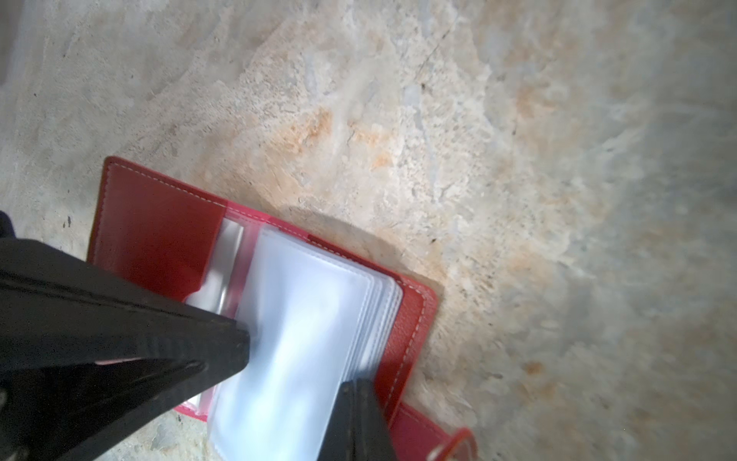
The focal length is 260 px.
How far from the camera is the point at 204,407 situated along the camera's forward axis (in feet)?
0.452

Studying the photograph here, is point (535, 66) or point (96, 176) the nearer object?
point (535, 66)

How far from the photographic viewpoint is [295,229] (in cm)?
11.9

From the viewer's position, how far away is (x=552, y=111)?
3.22 inches

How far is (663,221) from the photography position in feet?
0.233

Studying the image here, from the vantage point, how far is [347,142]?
0.361ft

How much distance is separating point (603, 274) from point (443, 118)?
0.223ft

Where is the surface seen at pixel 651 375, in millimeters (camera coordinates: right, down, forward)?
(82, 32, 71)

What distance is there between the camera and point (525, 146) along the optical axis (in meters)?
0.084

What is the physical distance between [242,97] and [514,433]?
179 millimetres

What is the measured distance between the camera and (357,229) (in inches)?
4.23

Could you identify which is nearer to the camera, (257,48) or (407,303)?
(407,303)

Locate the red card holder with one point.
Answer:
(159, 223)

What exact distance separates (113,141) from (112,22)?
8.3 centimetres

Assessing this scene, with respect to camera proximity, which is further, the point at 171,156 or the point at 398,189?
the point at 171,156

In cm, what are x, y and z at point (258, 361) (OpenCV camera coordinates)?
(-4.3, 4.7, 11.6)

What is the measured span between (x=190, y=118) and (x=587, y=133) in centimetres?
18.7

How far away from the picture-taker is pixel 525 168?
0.084 meters
